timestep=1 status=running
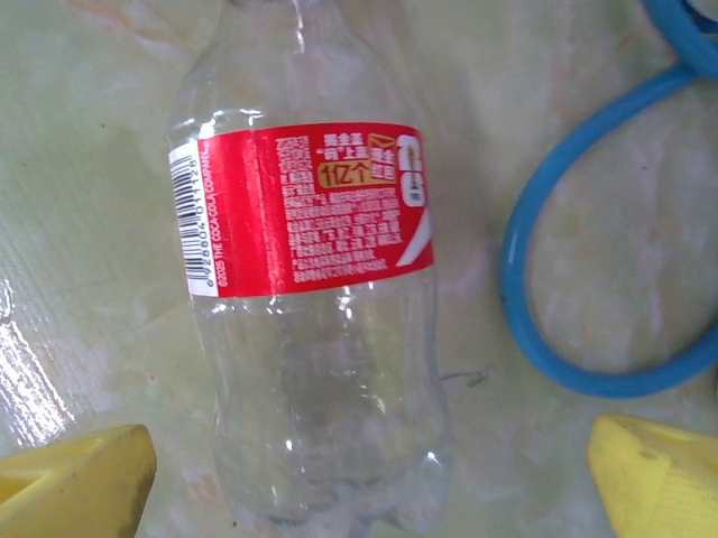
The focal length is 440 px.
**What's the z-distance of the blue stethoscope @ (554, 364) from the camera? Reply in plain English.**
Along the camera's viewing axis, the blue stethoscope @ (554, 364) is 6.3 inches out.

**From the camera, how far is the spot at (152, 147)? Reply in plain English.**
The spot at (152, 147) appears at a camera distance of 5.2 inches.

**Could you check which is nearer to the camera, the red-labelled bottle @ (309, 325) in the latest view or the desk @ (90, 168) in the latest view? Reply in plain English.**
For the red-labelled bottle @ (309, 325) in the latest view versus the desk @ (90, 168) in the latest view, closer to the camera is the red-labelled bottle.

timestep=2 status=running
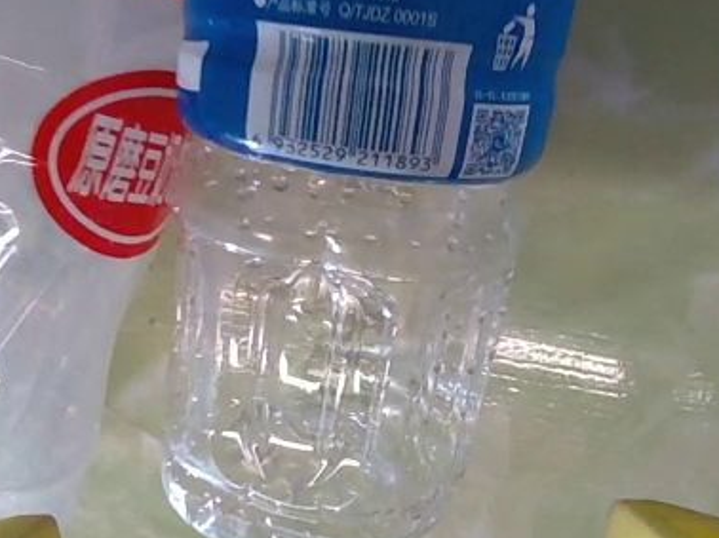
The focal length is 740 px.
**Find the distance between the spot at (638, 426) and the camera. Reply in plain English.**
The distance from the camera to the spot at (638, 426) is 6.9 inches.

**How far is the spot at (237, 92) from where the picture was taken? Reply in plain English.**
The spot at (237, 92) lies at roughly 4.2 inches from the camera.

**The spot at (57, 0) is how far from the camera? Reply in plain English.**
The scene depth at the spot at (57, 0) is 4.7 inches.

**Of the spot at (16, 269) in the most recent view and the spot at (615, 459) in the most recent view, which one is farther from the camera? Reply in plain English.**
Of the pair the spot at (615, 459) in the most recent view and the spot at (16, 269) in the most recent view, the one farther out is the spot at (615, 459) in the most recent view.

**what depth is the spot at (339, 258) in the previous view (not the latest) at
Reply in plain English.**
The depth of the spot at (339, 258) in the previous view (not the latest) is 3.3 inches.

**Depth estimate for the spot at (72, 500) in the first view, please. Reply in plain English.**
Judging by eye, the spot at (72, 500) in the first view is 2.8 inches from the camera.

